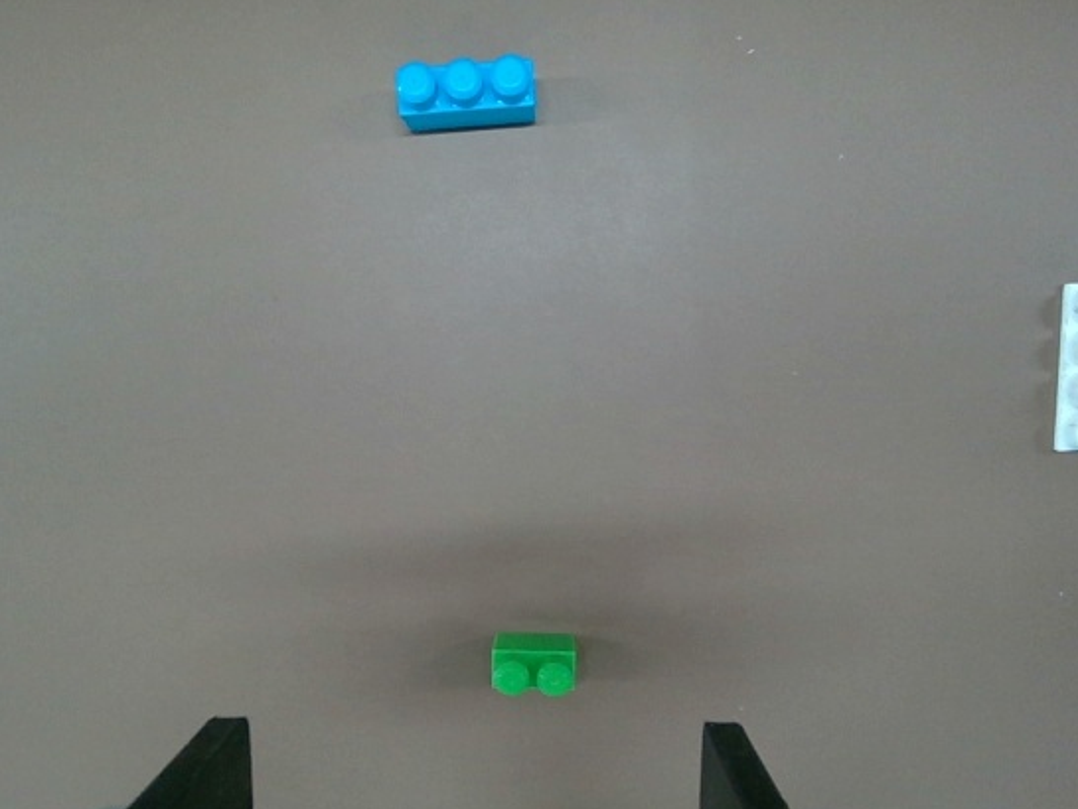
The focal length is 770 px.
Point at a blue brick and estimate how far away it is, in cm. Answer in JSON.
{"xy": [462, 95], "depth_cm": 50.9}
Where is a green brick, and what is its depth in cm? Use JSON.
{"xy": [528, 660], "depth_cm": 56.7}
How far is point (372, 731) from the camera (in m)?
0.618
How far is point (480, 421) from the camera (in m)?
0.585
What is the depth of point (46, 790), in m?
0.627
